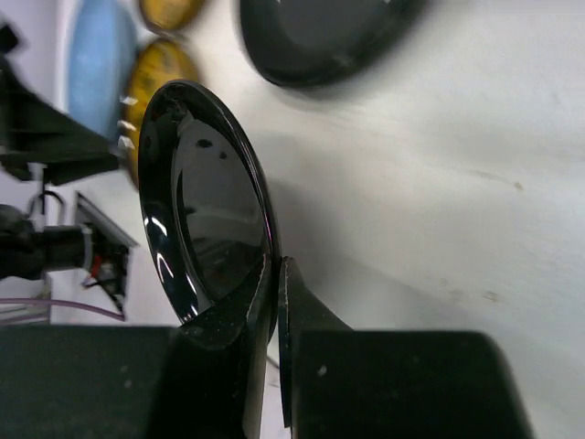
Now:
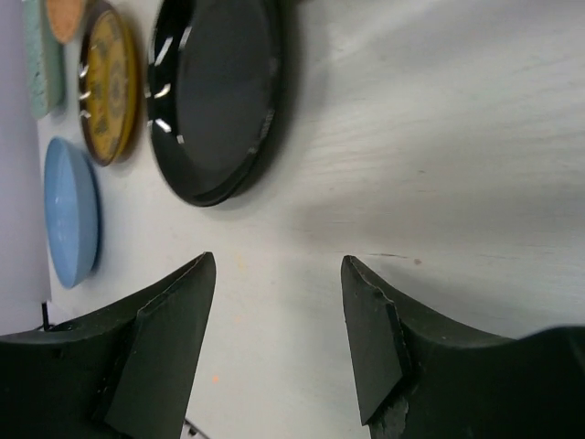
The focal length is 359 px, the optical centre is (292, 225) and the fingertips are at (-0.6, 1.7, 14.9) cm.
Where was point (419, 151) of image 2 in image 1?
out of view
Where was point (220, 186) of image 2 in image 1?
[309, 69]
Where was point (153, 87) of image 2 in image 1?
out of view
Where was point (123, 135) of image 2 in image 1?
[188, 5]
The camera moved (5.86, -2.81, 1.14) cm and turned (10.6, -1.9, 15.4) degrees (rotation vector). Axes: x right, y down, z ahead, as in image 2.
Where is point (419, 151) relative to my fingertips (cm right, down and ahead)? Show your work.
Same point in image 1: out of view, so can't triangulate
Depth ≈ 13.4 cm
Right of the camera = (x - centre x) * depth / focal length = (419 - 292) * 13.4 / 359 = 4.7 cm
Down from the camera = (y - centre y) * depth / focal length = (151 - 225) * 13.4 / 359 = -2.8 cm
From the fingertips = (right, down, depth) - fingertips = (4.7, -2.8, 13.4) - (-0.6, 1.7, 14.9) = (5.3, -4.5, -1.5) cm
Between the fingers? no
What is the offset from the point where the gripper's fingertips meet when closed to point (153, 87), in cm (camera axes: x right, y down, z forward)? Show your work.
Same point in image 1: out of view, so can't triangulate
Depth ≈ 25.8 cm
Right of the camera = (x - centre x) * depth / focal length = (153 - 292) * 25.8 / 359 = -10.0 cm
Down from the camera = (y - centre y) * depth / focal length = (87 - 225) * 25.8 / 359 = -9.9 cm
From the fingertips = (right, down, depth) - fingertips = (-10.0, -9.9, 25.8) - (-0.6, 1.7, 14.9) = (-9.4, -11.6, 10.9) cm
Between the fingers? no
